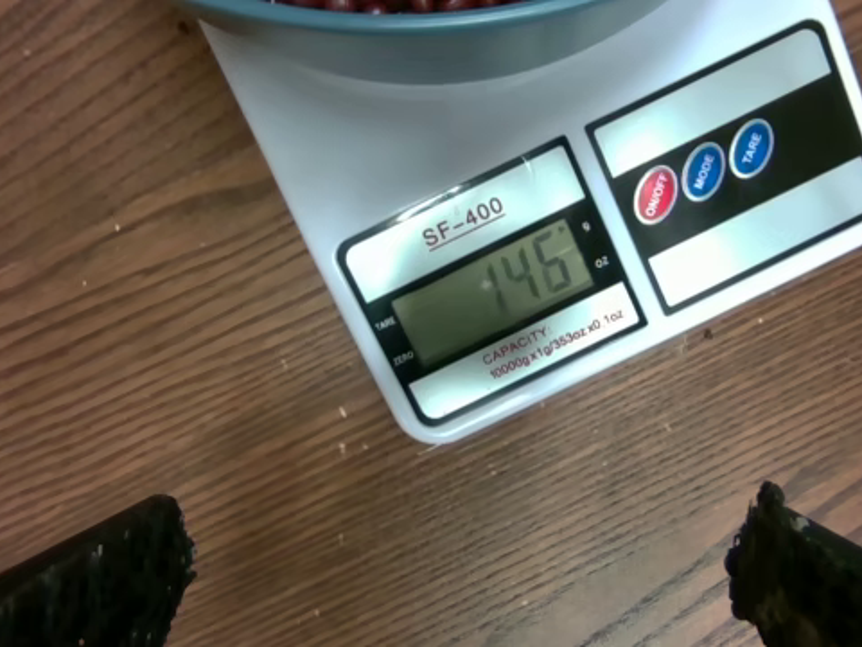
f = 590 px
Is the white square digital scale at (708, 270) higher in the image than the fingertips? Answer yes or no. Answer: Yes.
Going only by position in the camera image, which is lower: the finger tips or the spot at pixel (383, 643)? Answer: In the camera image, the spot at pixel (383, 643) appears lower than the finger tips.
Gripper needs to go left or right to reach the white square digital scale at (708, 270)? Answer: Right, judging by the image.
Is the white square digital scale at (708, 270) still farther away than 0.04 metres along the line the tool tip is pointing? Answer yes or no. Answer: Yes
